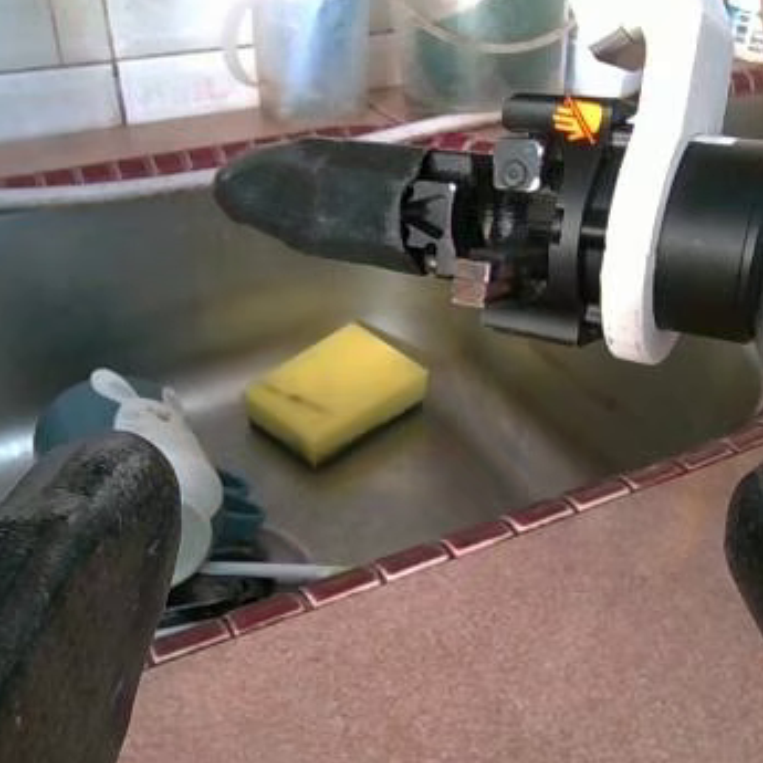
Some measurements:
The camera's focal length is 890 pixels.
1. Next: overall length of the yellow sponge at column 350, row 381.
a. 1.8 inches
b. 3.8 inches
b
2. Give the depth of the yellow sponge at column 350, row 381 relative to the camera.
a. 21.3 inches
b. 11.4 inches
a
